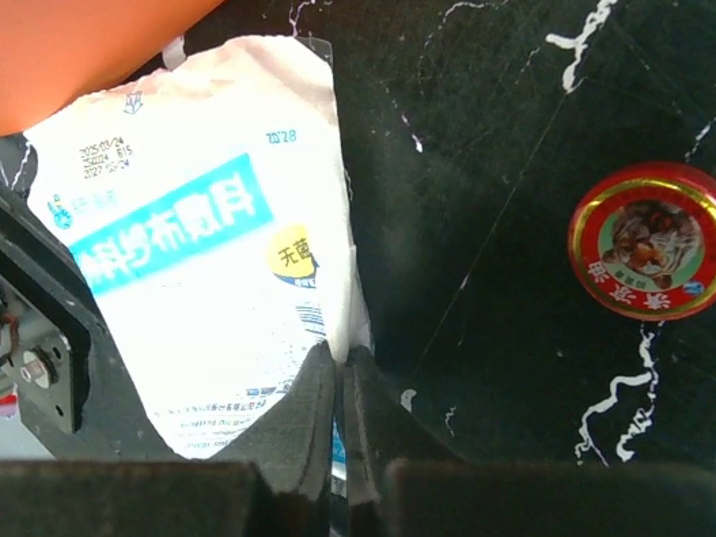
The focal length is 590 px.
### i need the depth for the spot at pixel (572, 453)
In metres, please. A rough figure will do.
approximately 0.13m

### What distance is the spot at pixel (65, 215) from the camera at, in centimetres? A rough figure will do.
approximately 16cm

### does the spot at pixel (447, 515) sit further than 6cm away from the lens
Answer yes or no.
no

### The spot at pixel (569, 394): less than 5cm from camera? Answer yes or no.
no

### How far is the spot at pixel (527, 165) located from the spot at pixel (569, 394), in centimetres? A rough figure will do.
approximately 5cm

